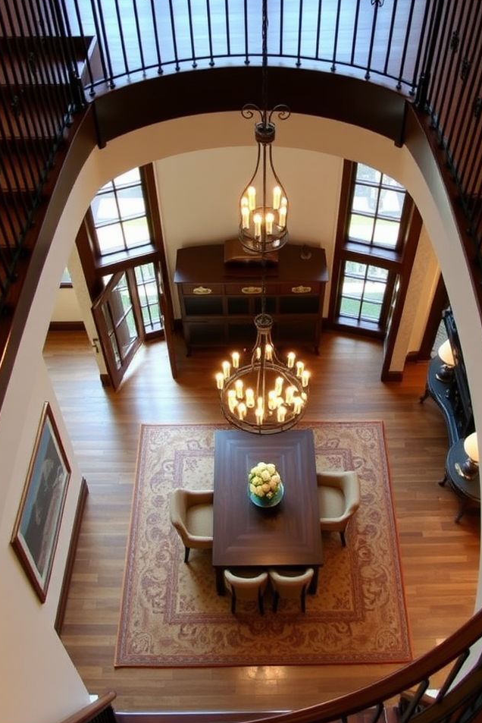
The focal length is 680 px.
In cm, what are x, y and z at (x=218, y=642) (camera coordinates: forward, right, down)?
(569, -18, 225)

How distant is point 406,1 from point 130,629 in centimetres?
509

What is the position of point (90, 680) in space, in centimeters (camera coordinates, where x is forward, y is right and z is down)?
(550, -116, 245)

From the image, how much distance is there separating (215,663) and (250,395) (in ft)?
8.59

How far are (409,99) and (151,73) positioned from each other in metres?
1.43

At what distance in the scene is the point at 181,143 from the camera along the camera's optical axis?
4.16 metres

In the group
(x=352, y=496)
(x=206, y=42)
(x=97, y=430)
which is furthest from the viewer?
(x=97, y=430)

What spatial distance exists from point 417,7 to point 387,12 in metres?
0.18

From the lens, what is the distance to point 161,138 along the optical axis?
407cm

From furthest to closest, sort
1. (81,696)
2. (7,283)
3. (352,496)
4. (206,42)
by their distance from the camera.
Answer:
(352,496), (81,696), (206,42), (7,283)

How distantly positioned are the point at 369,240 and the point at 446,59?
3678 mm

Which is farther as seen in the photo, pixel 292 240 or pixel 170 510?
pixel 292 240

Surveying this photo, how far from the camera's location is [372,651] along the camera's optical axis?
18.3 feet

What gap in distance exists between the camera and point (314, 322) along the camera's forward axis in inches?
293

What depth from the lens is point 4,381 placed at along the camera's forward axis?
2716mm

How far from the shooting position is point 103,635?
575 centimetres

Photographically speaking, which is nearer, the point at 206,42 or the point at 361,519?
the point at 206,42

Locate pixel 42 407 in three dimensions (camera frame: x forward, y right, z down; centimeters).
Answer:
(516, -148, 33)

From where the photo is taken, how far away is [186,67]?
374 cm

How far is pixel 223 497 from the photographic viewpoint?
5.91 meters

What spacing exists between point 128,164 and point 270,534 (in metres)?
3.17

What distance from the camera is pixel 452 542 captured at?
20.2 feet

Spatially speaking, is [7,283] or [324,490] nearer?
[7,283]
